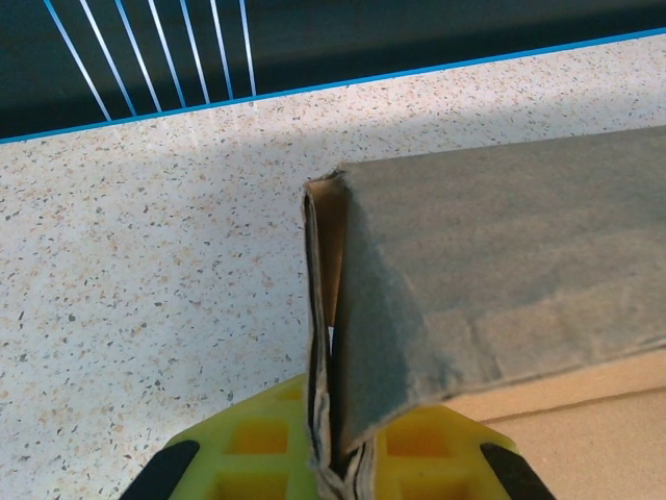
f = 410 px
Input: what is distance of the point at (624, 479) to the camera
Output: 18.6 centimeters
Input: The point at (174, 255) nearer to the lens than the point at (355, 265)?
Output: No
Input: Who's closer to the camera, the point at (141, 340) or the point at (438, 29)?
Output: The point at (141, 340)
